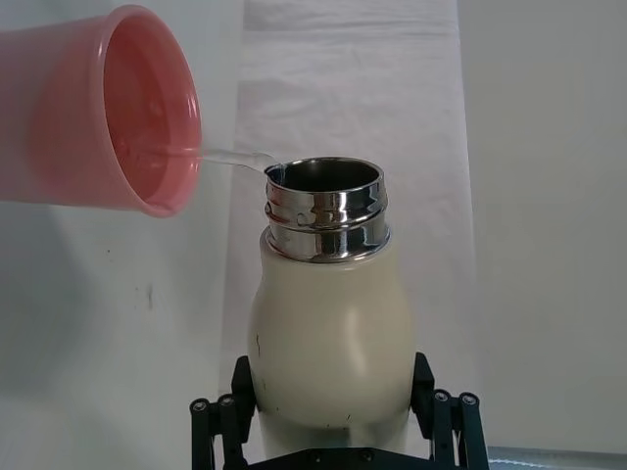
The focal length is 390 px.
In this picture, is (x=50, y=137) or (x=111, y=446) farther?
(x=111, y=446)

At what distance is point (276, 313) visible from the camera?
139 millimetres

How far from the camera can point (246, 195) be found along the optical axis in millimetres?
530

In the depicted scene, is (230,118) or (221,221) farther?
(230,118)

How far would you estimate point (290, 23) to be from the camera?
57.7 centimetres

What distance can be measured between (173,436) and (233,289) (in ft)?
0.702

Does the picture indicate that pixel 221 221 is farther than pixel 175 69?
Yes

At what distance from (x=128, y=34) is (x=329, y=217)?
0.289 feet

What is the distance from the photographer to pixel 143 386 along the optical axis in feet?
0.884

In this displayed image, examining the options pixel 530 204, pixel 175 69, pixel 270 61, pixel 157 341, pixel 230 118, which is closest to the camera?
pixel 175 69

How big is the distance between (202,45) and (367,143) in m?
0.246

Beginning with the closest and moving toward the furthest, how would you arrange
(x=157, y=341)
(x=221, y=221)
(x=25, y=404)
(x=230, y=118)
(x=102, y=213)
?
(x=25, y=404)
(x=102, y=213)
(x=157, y=341)
(x=221, y=221)
(x=230, y=118)

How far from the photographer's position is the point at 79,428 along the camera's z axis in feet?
0.677

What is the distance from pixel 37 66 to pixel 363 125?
469 millimetres

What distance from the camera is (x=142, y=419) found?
266 mm

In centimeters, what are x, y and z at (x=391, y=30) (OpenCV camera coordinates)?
(10.9, -30.9, 56.1)

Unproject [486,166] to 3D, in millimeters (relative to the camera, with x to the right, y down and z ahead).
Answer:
(333, -146, 754)

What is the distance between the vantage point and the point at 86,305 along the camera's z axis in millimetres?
212

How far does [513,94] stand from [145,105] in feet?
2.636

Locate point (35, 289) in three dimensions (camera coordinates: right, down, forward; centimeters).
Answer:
(-13.1, 2.3, 17.8)

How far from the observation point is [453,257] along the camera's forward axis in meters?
0.489

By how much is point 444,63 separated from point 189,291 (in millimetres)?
466

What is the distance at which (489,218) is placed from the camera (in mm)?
737
